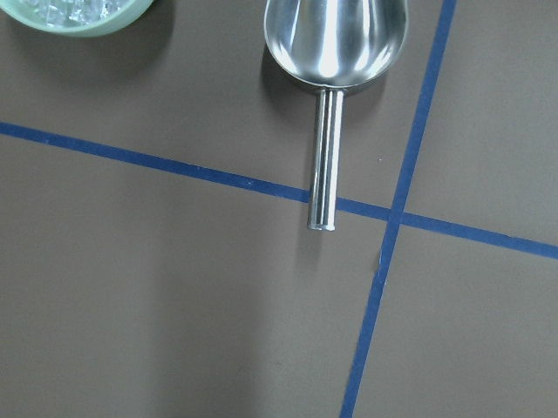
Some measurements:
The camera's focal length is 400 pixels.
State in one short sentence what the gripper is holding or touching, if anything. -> No gripper is visible, and nothing is seen being held.
How far does the camera sit from the surface at (175, 70) in centimetres? -> about 32.0 centimeters
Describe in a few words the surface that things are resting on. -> Flat grey-brown surface with blue lines
Need depth of the surface at (256, 397) from the camera. Give it in centimetres. -> about 33.2 centimeters
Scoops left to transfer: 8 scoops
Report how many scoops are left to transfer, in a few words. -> 8 scoops
Quick one: depth of the metal scoop at (336, 39) in centimetres? -> about 29.2 centimeters
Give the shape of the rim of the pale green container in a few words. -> Round and curved
